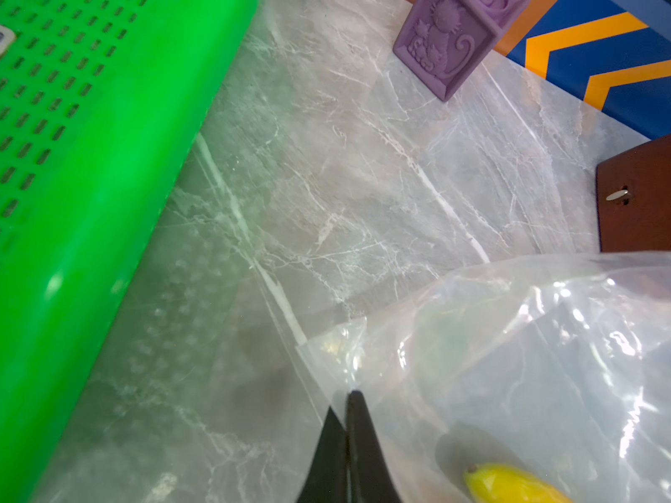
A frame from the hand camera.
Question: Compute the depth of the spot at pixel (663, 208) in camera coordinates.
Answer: 18.7cm.

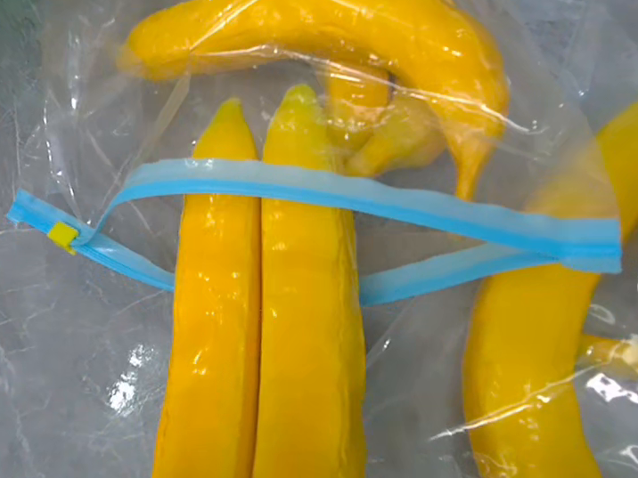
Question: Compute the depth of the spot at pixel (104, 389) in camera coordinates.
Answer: 24.8cm.

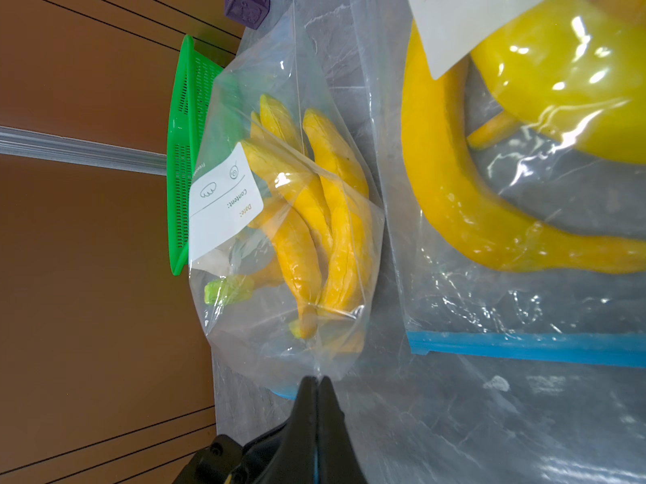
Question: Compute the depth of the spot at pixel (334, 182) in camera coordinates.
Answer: 20.1cm.

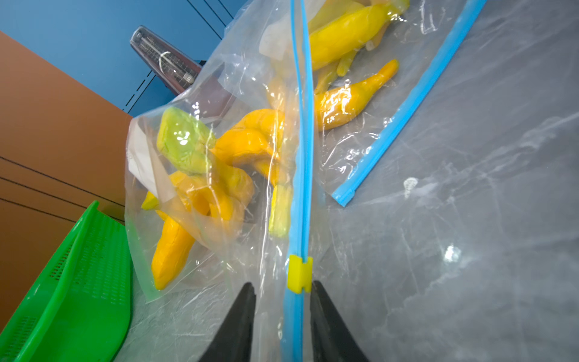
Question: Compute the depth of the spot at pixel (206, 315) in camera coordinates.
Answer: 19.9cm.

